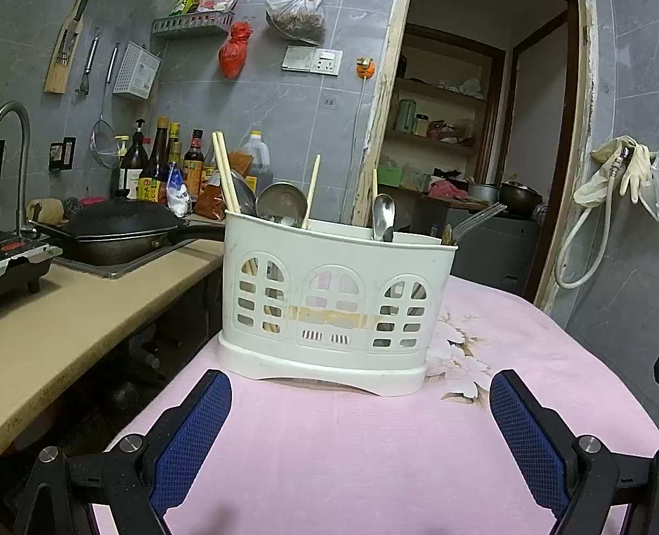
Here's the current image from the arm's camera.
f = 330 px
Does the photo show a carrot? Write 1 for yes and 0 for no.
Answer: 0
